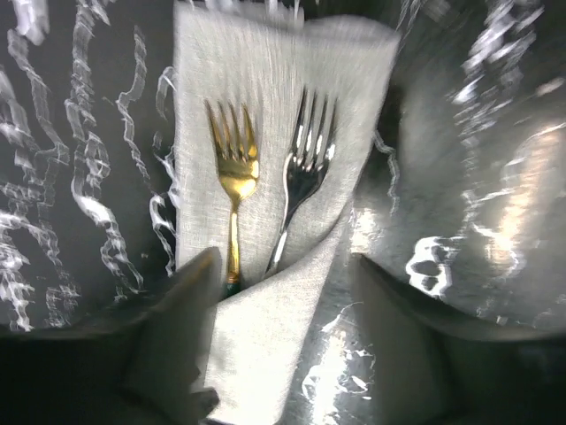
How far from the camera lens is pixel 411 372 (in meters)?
0.08

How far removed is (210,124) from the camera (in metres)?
0.18

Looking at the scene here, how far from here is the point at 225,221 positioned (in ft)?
0.66

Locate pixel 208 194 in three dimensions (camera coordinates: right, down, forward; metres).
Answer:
(-0.044, -0.012, 0.196)

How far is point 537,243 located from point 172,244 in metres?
0.22

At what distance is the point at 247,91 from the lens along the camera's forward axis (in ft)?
0.53

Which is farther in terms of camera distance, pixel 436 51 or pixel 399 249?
pixel 399 249

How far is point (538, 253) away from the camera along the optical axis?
0.634 feet

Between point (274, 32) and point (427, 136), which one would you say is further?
point (427, 136)

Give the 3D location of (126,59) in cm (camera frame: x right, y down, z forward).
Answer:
(-8.8, -8.6, 18.9)

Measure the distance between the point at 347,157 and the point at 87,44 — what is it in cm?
15.6

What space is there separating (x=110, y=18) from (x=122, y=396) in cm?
19.1

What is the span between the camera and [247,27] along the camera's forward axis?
0.476 feet

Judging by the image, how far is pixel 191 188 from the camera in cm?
19.4

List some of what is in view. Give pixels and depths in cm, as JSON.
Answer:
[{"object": "gold fork", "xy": [233, 168], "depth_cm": 18.6}]

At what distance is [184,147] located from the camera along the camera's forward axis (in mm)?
187

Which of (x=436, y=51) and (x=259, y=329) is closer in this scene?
(x=436, y=51)

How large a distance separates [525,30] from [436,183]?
78 millimetres
